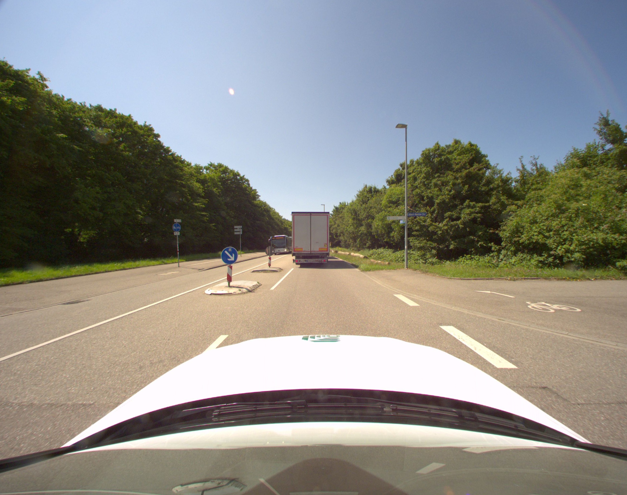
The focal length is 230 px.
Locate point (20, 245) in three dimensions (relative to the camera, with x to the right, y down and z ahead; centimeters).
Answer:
(-2177, -2, 1720)

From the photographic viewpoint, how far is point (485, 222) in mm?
16059

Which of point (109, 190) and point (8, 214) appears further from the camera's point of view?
point (109, 190)

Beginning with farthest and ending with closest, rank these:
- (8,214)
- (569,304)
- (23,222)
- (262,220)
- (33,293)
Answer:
(262,220) → (23,222) → (8,214) → (33,293) → (569,304)

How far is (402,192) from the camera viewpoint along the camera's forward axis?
23196 mm

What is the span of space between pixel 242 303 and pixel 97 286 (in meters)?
7.98

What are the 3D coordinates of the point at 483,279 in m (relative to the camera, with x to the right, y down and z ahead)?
(6.27, 1.26, 8.87)

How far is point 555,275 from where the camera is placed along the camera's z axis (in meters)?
8.64

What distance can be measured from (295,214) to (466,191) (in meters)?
11.2

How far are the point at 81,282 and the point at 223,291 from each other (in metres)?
8.15

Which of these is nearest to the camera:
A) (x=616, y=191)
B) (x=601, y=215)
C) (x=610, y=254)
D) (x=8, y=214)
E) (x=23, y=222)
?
(x=610, y=254)

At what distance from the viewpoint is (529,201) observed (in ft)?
43.7

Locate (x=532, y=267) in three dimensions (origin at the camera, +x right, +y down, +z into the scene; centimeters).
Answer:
(970, 95, 1062)

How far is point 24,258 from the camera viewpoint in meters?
17.5

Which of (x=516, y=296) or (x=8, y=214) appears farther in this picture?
(x=8, y=214)

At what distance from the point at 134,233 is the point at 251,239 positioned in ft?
107

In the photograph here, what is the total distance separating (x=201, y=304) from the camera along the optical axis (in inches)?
242

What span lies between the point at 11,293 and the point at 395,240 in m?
24.4

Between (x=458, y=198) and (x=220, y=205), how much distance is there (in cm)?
3880

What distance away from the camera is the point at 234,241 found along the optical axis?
49354mm

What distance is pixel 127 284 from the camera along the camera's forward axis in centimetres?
1032

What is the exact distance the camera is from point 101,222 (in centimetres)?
2008
